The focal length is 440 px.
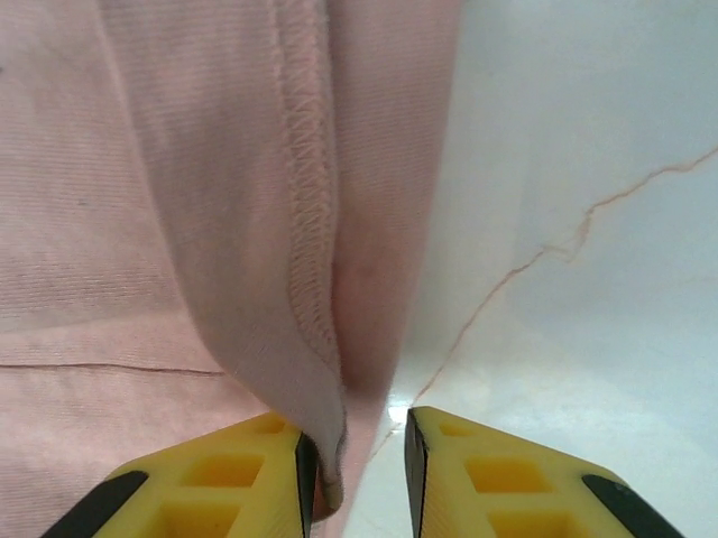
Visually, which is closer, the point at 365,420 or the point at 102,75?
the point at 102,75

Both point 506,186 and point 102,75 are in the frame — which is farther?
point 506,186

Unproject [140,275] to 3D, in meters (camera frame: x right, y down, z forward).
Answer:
(-0.047, 0.001, 0.096)

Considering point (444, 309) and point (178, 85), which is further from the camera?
point (444, 309)

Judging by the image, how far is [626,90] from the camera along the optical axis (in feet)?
0.34

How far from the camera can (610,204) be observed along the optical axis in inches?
4.32

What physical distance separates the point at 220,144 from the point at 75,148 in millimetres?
33

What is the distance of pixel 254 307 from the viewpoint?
8.8 cm

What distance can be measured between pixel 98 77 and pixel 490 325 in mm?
103

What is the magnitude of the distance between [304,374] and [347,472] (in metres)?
0.04

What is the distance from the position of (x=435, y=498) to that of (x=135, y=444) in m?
0.08

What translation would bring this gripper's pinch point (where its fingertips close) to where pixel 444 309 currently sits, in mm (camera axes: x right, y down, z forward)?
(21, -23, 17)

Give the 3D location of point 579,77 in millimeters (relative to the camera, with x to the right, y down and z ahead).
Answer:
(52, -44, 102)

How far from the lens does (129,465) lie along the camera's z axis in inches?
2.60

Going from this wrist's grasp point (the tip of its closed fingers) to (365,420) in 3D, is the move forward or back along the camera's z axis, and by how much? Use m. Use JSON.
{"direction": "forward", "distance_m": 0.019}

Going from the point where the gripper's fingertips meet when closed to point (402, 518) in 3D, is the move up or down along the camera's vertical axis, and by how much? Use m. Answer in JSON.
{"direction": "down", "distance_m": 0.037}

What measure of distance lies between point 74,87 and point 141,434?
79 millimetres

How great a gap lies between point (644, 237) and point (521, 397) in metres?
0.05

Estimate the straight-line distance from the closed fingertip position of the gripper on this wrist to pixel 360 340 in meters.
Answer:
0.02

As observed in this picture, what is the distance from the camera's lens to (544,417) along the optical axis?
4.81 inches

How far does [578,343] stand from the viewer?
0.12 meters

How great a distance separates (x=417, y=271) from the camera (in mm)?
103

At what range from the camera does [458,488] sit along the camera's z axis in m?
0.06

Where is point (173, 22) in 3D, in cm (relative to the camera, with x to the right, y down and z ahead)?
(-3.1, -4.2, 7.4)

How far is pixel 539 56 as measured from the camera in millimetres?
99
